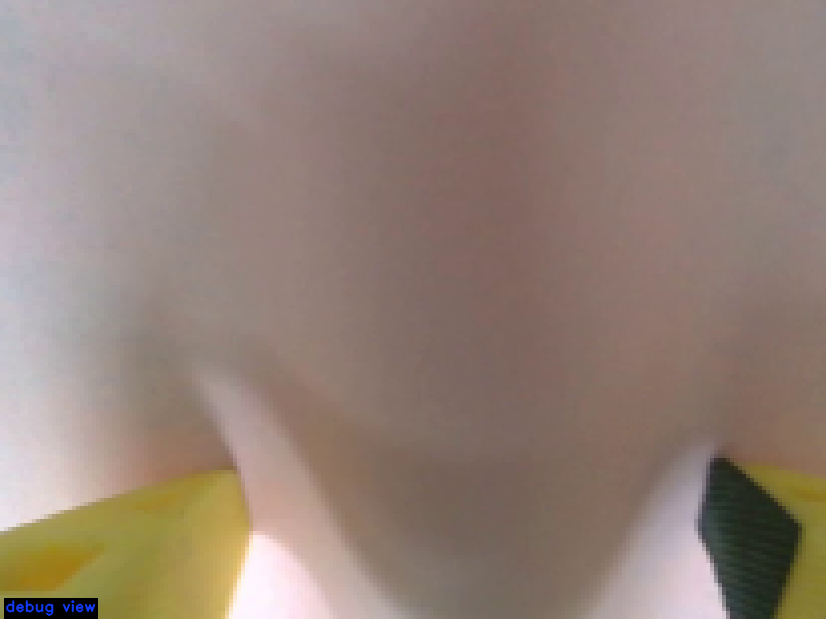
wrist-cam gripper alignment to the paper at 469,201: left 0 cm; up 5 cm
